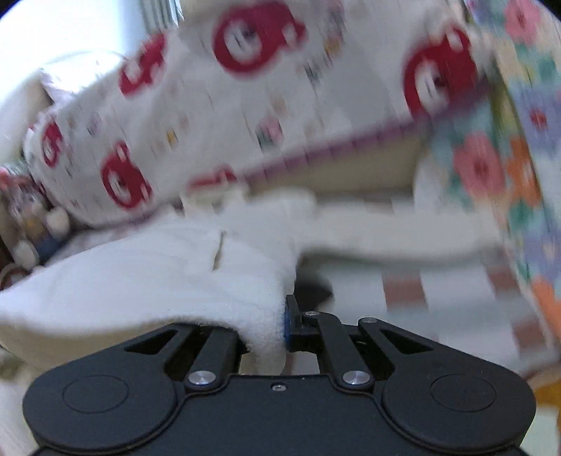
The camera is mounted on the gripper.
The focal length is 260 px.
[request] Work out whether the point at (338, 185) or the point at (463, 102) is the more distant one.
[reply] The point at (338, 185)
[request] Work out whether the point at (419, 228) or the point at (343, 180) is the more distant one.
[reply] The point at (343, 180)
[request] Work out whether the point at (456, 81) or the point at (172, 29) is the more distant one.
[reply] The point at (172, 29)
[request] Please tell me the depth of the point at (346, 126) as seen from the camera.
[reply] ~55 cm
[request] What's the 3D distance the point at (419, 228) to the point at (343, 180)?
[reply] ~23 cm
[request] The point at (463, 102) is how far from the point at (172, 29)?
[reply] ~76 cm
